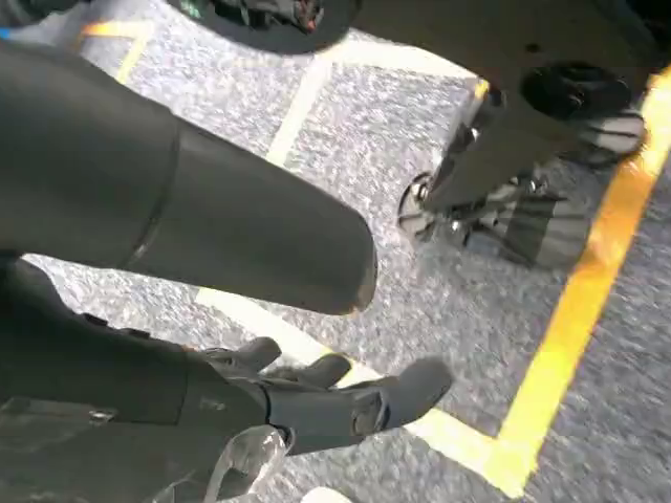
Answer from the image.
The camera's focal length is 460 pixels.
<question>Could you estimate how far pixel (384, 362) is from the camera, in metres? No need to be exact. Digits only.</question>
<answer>0.69</answer>
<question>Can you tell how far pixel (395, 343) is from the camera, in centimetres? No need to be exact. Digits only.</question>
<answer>69</answer>
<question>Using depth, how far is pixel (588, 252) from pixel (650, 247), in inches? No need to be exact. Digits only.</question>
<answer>3</answer>
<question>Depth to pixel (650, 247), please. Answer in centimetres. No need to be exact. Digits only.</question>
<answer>58</answer>
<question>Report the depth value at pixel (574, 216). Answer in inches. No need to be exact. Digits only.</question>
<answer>24</answer>
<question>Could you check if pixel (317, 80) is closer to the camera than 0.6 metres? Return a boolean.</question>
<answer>False</answer>
